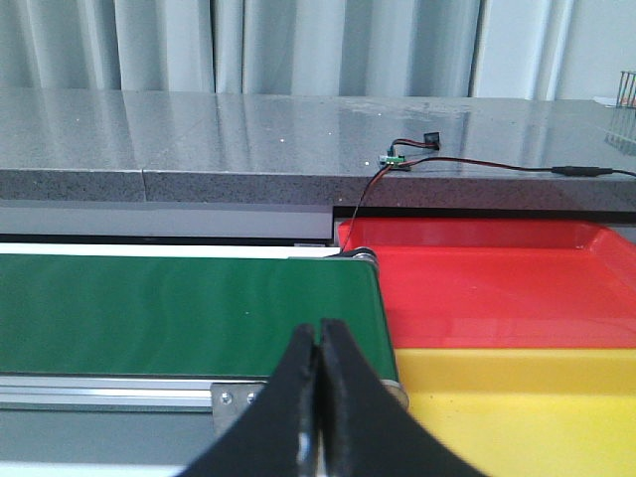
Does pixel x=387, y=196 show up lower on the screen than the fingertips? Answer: no
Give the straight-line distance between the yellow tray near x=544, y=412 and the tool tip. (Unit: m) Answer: 0.303 m
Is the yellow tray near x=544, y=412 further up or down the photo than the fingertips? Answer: down
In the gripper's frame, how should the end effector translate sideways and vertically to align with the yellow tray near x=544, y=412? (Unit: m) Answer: 0.159 m to the right, 0.177 m down
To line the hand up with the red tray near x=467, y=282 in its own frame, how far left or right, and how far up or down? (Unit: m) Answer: 0.159 m to the right, 0.171 m down
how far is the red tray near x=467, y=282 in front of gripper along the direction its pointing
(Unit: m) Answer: 0.377 m
